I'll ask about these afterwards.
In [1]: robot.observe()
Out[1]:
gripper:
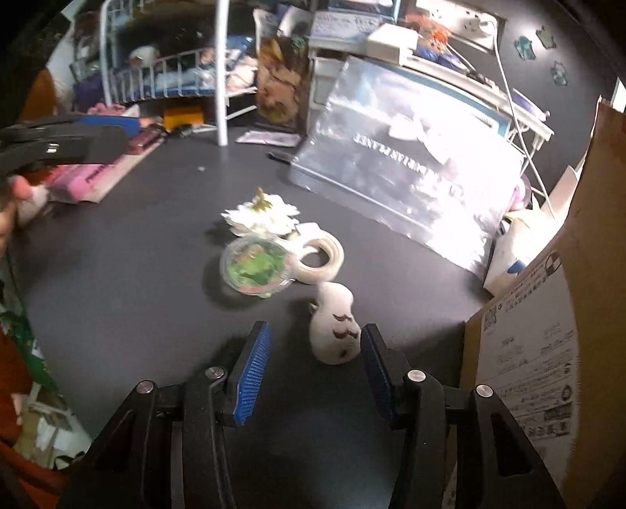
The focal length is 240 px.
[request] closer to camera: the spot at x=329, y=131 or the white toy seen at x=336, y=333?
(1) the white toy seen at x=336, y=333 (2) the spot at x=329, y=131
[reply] (1)
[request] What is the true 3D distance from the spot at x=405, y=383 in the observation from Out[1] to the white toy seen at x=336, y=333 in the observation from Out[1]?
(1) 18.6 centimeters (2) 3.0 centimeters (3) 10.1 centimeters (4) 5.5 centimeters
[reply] (4)
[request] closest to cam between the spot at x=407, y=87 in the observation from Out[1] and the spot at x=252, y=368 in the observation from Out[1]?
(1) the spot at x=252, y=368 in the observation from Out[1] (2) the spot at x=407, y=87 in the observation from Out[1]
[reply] (1)
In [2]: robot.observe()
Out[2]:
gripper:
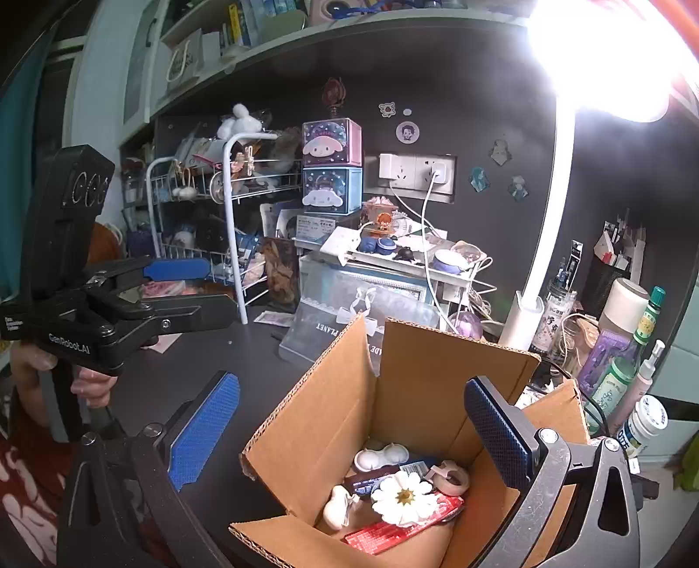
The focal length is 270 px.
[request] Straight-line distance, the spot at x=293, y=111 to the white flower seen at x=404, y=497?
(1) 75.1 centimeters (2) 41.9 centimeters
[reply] (1)
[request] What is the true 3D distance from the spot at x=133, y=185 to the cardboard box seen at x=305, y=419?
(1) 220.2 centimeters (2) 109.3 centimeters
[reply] (2)
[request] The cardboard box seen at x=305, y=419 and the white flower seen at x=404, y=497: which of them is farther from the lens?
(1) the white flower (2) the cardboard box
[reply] (1)
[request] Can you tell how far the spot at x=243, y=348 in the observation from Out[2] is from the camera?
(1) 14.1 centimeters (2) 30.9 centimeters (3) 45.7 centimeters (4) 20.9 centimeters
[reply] (3)
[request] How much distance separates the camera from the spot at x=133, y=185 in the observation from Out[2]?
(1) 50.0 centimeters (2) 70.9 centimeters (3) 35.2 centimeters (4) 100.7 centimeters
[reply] (2)
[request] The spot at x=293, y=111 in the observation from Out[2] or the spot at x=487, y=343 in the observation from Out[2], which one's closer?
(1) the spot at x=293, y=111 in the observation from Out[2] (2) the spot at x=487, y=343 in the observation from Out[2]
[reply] (2)
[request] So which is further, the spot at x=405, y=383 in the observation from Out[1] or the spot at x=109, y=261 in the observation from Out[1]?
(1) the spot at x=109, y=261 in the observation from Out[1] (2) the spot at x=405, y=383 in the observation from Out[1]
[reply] (1)
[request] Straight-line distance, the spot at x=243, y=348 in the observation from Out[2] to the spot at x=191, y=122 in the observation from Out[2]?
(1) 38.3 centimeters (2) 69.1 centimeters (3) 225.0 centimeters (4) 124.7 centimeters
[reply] (2)
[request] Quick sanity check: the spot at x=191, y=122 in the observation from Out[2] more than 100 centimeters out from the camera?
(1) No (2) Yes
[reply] (1)
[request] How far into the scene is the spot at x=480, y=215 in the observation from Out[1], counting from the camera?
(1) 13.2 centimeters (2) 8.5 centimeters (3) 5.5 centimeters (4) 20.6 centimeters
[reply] (4)
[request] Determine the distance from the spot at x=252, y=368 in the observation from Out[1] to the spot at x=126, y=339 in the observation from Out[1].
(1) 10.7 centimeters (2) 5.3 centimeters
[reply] (1)
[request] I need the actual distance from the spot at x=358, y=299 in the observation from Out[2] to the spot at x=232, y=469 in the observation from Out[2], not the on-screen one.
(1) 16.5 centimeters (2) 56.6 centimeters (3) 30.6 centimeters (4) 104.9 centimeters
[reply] (3)
